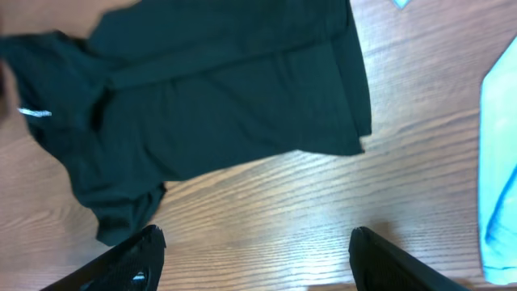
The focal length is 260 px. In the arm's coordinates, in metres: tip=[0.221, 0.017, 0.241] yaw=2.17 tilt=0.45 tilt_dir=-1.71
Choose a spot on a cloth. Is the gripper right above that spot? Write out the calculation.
Cloth: at (203, 86)
Spot straight below the gripper: (324, 149)
Error right in the picture: about -0.171 m
Error up in the picture: about 0.081 m
Picture right, in the arm's axes = (cos(yaw), sin(yaw)) = (cos(2.17), sin(2.17)) = (-0.564, 0.826)
Picture up, in the arm's axes = (-sin(yaw), cos(yaw)) = (-0.826, -0.564)
Move = error right * picture right + error up * picture up = -0.171 * (-0.564, 0.826) + 0.081 * (-0.826, -0.564) = (0.030, -0.187) m
Goal = tip + move = (0.221, 0.017) + (0.030, -0.187) = (0.251, -0.170) m
Distance to move = sqrt(0.030^2 + (-0.187)^2) = 0.189 m
Lined up (within 0.02 m)? 0.189 >= 0.02, so no
